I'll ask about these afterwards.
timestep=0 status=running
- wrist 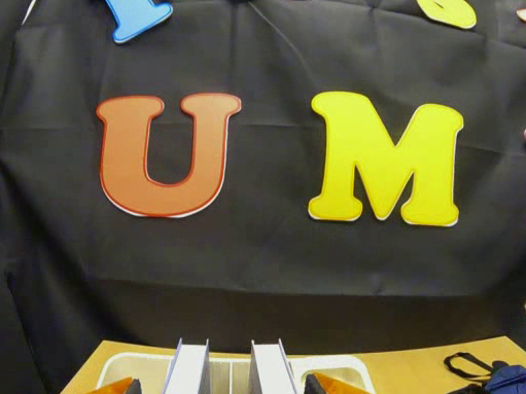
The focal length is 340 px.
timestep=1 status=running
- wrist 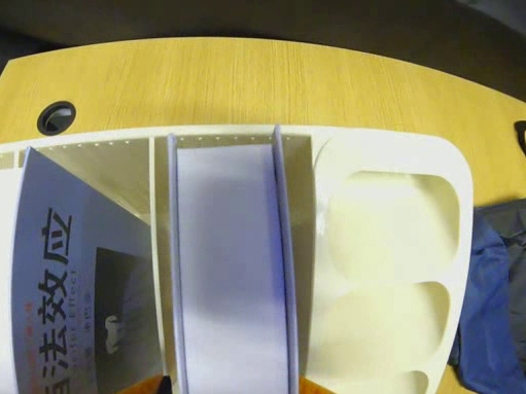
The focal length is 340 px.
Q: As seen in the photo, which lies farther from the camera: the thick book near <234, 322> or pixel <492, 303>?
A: Pixel <492, 303>
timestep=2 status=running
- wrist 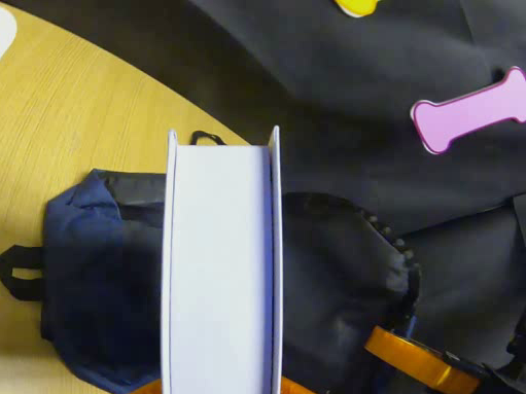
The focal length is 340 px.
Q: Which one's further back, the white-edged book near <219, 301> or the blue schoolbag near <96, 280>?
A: The blue schoolbag
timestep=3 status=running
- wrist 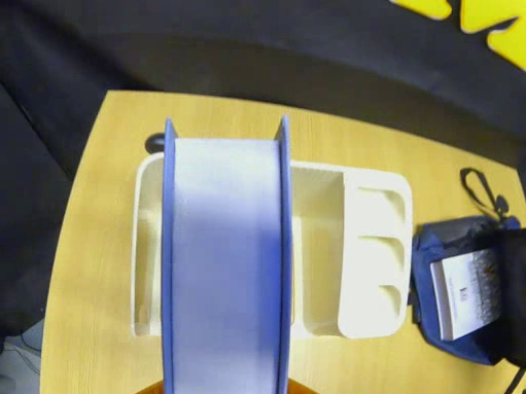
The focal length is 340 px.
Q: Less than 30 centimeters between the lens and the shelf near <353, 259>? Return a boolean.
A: False
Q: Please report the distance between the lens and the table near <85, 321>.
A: 38.5 centimeters
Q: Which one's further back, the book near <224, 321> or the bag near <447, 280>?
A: The bag
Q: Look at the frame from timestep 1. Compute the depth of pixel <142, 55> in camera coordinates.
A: 36.8 centimeters
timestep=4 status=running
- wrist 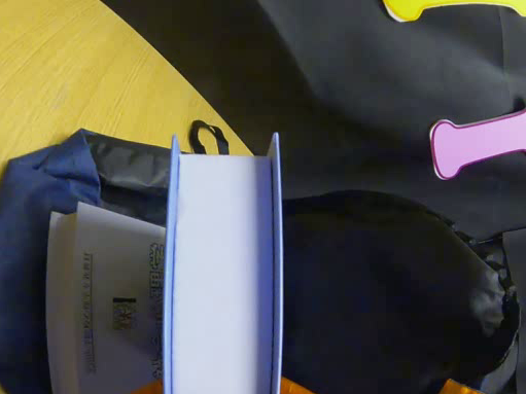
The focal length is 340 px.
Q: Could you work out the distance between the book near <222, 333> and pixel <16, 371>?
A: 17.5 centimeters
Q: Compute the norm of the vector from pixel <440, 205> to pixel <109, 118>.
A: 73.1 centimeters
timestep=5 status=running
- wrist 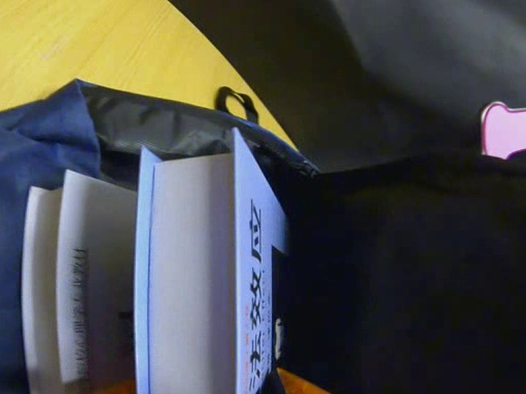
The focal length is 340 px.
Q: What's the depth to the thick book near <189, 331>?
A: 8.2 centimeters
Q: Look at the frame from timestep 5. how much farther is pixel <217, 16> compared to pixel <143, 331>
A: 27.9 centimeters
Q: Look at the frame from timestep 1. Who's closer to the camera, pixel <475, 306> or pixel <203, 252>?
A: Pixel <203, 252>
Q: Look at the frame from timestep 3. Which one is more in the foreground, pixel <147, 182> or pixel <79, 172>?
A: Pixel <147, 182>
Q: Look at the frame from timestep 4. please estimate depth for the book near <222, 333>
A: 10.5 centimeters
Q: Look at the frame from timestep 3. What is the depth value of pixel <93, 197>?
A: 47.6 centimeters
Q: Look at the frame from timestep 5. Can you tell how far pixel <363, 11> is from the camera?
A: 32.8 centimeters
